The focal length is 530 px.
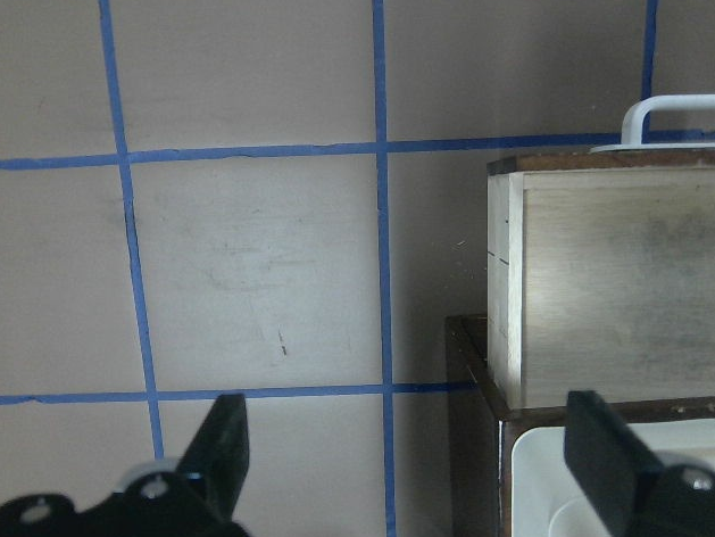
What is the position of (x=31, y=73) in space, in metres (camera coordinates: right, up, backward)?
(-0.294, 0.176, -0.483)

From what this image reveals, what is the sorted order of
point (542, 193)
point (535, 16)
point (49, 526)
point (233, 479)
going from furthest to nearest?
1. point (535, 16)
2. point (542, 193)
3. point (233, 479)
4. point (49, 526)

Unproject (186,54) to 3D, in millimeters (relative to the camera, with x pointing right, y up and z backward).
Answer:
(-152, 191, -476)

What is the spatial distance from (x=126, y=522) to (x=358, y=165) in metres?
0.426

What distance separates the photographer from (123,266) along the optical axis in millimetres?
517

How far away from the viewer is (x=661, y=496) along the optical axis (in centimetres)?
9.3

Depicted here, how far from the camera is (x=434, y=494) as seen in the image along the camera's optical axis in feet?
1.822

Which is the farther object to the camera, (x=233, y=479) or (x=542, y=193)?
(x=542, y=193)

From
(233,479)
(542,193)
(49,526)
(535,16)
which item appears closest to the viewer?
(49,526)

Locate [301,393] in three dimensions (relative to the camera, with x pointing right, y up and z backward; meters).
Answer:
(-0.056, -0.126, -0.537)

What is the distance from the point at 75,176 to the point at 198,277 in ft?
0.476

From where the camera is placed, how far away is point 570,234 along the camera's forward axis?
1.230 feet

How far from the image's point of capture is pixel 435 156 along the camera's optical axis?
0.488 meters

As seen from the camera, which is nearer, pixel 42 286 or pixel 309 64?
pixel 309 64

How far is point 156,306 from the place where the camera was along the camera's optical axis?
1.717ft

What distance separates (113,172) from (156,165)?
4.1 centimetres

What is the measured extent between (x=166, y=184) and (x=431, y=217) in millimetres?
250

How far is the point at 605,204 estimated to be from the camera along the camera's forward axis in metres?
0.371

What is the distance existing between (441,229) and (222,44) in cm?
25.8

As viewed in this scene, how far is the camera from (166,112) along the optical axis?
48.7 centimetres

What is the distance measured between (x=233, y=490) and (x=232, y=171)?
1.321 ft

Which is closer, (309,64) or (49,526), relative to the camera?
(49,526)

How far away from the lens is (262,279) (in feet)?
1.691
